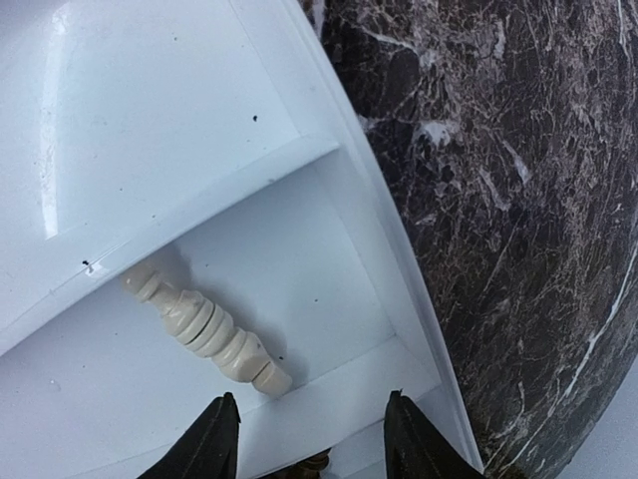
**Question:** Is the closest approach of the TCP's axis to the white compartmented tray at (x=158, y=119) within 3.8 cm? (yes/no)
**Answer:** No.

**Question:** How far forward until the jaws are level with the white compartmented tray at (x=158, y=119)?
**Answer:** 2.7 cm.

